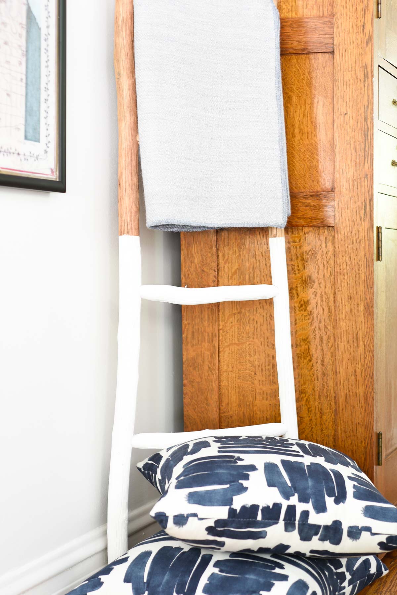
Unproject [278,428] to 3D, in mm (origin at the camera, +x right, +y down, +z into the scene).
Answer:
(173, 285, 1098)

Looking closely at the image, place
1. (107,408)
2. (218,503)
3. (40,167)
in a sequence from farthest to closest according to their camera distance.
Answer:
(107,408), (40,167), (218,503)

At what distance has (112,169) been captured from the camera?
1098 millimetres

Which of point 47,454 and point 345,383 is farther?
point 345,383

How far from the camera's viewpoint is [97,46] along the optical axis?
1049 mm

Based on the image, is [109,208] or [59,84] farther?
[109,208]

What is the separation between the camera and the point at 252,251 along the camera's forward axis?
1186 millimetres

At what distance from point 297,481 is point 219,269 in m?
0.54

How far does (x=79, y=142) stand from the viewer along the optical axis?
3.32 ft

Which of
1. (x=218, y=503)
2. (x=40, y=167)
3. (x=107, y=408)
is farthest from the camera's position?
(x=107, y=408)

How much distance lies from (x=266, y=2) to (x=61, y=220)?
66 cm

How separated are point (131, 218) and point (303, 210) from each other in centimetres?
41

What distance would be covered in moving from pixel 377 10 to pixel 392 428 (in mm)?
1015

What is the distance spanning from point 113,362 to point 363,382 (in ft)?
1.85

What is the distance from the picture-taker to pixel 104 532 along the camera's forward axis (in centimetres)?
106

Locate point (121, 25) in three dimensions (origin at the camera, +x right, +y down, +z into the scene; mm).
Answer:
(-155, -545, 1013)

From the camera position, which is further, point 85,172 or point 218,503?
point 85,172

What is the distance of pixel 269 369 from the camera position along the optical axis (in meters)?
1.19

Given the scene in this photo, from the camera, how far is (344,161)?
1.14 metres

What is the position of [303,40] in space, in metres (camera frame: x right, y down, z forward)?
(0.24, -0.58, 1.15)

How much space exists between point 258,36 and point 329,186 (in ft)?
1.18

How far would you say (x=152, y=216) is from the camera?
102 cm

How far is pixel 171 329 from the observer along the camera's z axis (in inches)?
50.3
